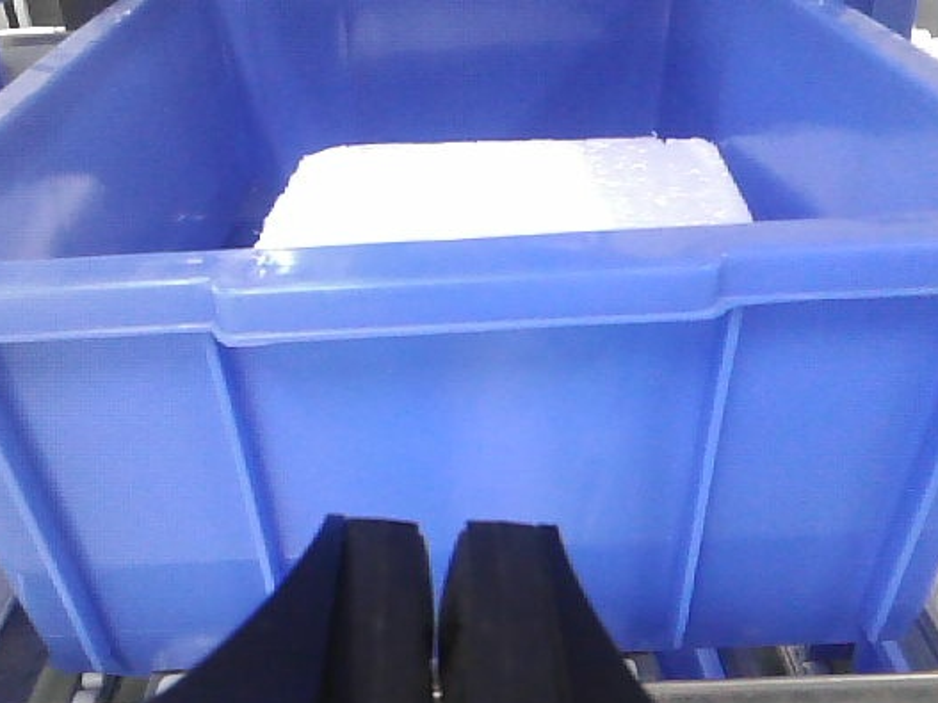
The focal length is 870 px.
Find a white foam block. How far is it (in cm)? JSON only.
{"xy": [506, 187], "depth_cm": 47.8}
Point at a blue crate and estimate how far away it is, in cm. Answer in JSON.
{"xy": [452, 340], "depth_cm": 23.6}
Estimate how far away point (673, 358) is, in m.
0.242
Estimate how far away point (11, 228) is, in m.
0.311
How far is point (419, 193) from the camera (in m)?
0.481
